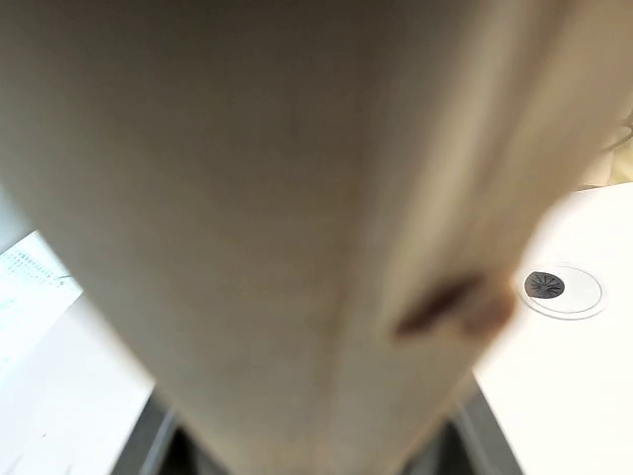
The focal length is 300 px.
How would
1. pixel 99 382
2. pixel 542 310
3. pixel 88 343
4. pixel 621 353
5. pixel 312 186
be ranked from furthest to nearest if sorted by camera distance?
pixel 88 343 → pixel 99 382 → pixel 542 310 → pixel 621 353 → pixel 312 186

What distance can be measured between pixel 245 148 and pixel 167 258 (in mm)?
20

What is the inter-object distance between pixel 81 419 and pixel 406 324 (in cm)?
43.3

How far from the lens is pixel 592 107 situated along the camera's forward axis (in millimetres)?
54

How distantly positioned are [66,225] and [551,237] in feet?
1.12

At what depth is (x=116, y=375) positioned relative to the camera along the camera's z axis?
36.5 cm

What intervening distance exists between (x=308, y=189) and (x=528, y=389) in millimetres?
232

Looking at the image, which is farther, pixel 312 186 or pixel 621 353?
pixel 621 353

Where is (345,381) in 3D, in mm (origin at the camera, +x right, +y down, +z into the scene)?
(5, 20, 48)

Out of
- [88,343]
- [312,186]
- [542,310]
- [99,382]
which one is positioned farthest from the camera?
[88,343]

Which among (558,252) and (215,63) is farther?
(558,252)

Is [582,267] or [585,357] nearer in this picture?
[585,357]

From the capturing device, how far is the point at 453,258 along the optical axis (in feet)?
0.16

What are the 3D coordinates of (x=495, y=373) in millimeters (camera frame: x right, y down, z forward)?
(125, 83, 211)

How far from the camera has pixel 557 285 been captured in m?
0.24

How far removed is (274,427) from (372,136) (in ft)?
0.17

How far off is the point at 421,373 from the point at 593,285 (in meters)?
0.27

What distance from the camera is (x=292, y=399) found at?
0.159ft

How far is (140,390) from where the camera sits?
33.3 centimetres

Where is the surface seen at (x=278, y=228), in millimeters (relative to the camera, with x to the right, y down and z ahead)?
(-5, -4, 43)

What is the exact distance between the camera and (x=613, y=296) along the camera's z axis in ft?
0.72

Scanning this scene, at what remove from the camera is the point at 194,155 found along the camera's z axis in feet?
0.14

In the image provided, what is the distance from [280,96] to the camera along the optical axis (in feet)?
0.14
